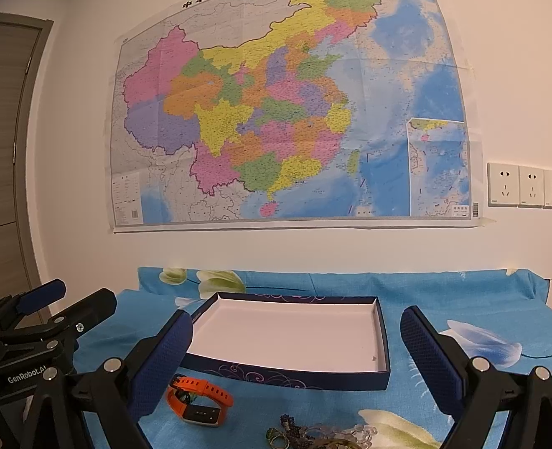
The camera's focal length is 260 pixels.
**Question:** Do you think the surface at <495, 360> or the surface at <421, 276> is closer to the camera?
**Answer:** the surface at <495, 360>

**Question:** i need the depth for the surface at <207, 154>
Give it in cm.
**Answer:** about 53.1 cm

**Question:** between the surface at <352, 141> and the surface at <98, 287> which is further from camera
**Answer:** the surface at <98, 287>

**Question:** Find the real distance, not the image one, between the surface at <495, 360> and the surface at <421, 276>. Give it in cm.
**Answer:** about 24.0 cm

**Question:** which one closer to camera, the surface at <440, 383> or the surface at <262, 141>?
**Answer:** the surface at <440, 383>

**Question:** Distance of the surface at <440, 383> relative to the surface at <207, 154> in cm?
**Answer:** about 55.3 cm

